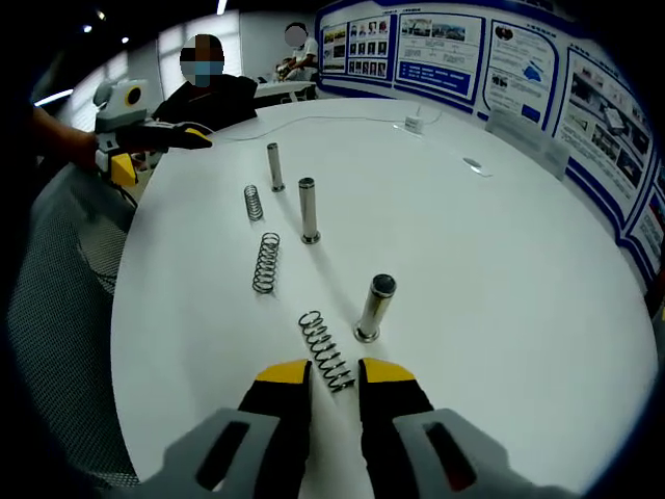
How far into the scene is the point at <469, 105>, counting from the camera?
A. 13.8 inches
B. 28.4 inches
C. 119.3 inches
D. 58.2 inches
D. 58.2 inches
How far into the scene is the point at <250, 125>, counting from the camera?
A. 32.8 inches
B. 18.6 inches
B. 18.6 inches
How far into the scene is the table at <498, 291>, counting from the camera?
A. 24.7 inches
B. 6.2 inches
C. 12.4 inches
B. 6.2 inches
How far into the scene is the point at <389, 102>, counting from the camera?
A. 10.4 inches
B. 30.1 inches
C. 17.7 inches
B. 30.1 inches
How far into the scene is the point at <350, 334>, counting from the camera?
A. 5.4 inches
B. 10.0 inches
A. 5.4 inches
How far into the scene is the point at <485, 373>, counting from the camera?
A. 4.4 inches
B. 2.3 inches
A. 4.4 inches
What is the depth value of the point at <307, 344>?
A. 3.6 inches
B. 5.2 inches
B. 5.2 inches
